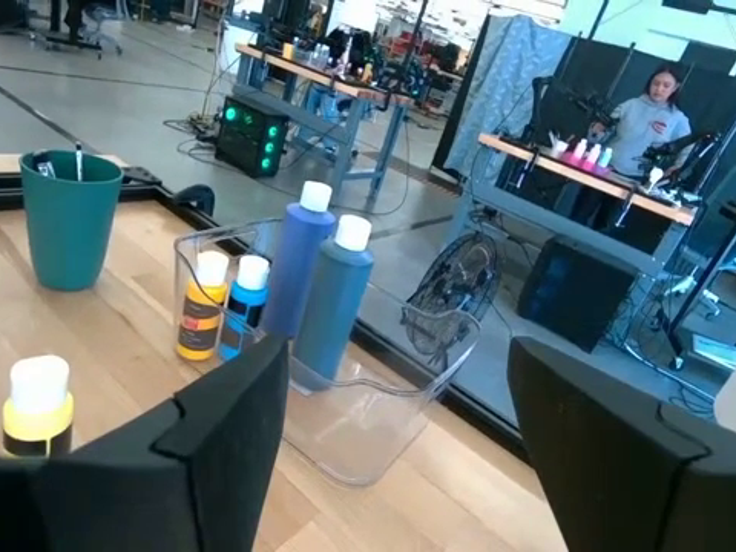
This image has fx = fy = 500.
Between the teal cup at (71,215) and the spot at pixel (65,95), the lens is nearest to the teal cup at (71,215).
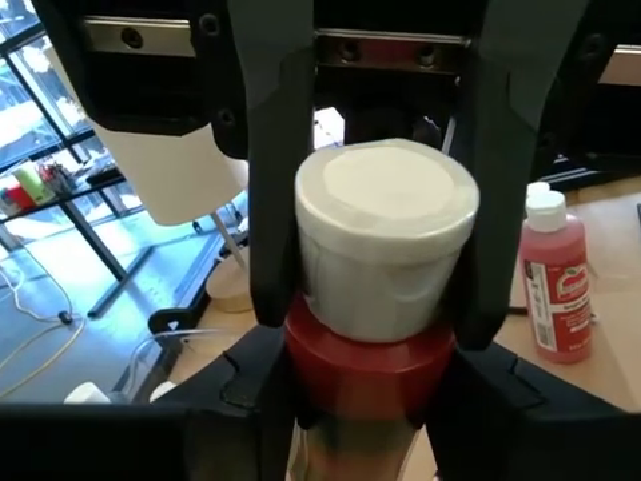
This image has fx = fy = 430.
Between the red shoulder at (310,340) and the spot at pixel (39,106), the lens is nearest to the red shoulder at (310,340).
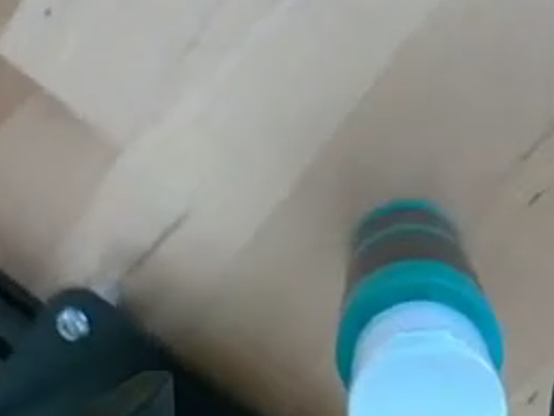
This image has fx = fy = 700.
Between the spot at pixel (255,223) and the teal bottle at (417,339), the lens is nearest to the teal bottle at (417,339).
